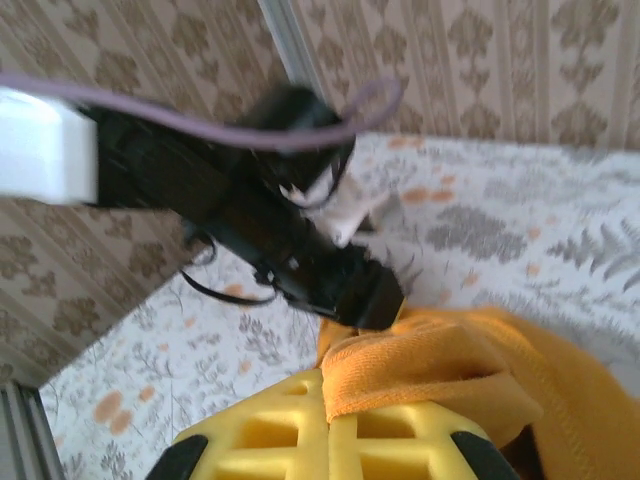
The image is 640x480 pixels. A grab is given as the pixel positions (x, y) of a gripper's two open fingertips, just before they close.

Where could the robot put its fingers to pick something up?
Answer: [[224, 289], [236, 328]]

